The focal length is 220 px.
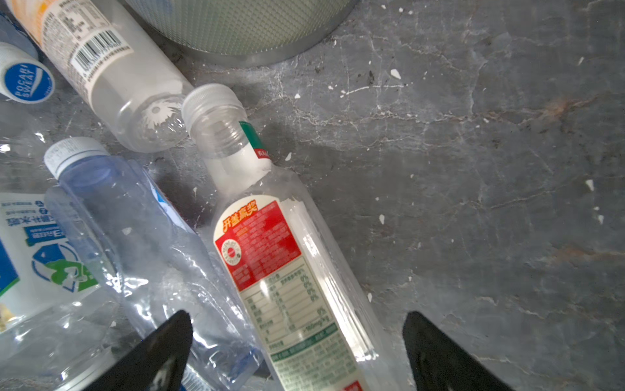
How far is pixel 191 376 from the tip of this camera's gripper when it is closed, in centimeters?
7.5

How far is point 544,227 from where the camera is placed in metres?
0.161

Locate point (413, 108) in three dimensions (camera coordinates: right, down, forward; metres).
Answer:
(0.088, -0.063, 0.168)

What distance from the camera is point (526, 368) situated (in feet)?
0.528

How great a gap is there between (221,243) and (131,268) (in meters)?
0.054

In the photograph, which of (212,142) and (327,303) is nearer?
(327,303)

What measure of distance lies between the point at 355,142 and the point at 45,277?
0.707 ft

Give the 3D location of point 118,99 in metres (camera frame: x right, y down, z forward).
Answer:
(-0.101, -0.050, 0.123)

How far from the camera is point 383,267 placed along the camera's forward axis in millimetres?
167

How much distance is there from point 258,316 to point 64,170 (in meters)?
0.149

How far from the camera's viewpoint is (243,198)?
0.375 ft

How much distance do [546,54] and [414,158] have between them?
119mm

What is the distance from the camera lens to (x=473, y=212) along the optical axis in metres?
0.164

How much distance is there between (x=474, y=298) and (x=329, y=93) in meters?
0.182

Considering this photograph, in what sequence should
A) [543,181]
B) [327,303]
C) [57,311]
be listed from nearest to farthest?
[327,303] → [57,311] → [543,181]

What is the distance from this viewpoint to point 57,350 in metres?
0.136

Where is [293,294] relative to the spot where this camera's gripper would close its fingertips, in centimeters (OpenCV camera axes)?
(-0.1, -0.6, 1.1)

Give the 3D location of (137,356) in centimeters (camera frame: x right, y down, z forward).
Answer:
(-4.9, 4.6, 6.7)

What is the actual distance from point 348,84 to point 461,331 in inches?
7.67

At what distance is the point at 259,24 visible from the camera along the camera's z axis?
13.9cm

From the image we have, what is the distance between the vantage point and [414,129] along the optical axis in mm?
168

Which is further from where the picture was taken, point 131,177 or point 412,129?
point 412,129

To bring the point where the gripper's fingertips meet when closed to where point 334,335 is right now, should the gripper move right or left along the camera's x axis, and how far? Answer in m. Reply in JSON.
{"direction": "right", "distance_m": 0.018}

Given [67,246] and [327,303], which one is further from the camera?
[67,246]

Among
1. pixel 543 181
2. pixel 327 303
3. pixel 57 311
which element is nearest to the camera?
pixel 327 303

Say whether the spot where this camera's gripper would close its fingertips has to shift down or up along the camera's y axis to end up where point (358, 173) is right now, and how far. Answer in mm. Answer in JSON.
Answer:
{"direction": "up", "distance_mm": 66}

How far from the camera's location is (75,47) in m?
0.122
